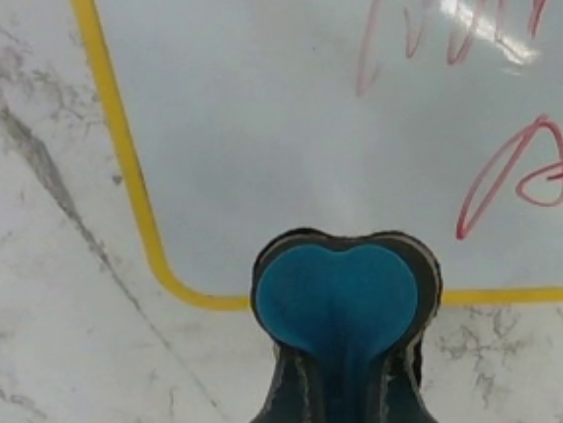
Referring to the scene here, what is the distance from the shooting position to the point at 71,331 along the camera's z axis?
30.2cm

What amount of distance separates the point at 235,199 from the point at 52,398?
0.406 feet

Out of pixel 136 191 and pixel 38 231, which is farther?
pixel 38 231

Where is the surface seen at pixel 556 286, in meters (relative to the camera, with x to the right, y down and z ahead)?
(0.089, 0.024, 0.243)

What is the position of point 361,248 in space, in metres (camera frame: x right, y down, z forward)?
(0.014, 0.006, 0.133)

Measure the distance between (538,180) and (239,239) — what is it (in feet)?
0.306

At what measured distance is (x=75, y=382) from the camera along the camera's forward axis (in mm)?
301

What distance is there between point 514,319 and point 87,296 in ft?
0.526

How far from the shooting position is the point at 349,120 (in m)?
0.218

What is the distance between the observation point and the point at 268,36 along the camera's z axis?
0.680 feet

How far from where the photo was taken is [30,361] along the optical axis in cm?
30.4

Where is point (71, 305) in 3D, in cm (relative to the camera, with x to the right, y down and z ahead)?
(-7.9, 3.6, 30.2)

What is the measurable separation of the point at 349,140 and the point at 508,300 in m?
0.079

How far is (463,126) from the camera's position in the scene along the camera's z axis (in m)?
0.215

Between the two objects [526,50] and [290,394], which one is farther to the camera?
[526,50]

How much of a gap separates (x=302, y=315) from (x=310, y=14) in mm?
97

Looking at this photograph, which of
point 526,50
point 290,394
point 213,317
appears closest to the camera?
point 290,394

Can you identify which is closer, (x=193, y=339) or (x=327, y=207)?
(x=327, y=207)

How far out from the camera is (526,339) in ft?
0.889

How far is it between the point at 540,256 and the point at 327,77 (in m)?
0.089

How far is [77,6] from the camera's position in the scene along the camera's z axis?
210mm

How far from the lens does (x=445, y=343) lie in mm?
276

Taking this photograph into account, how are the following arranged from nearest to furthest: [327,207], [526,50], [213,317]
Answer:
1. [526,50]
2. [327,207]
3. [213,317]
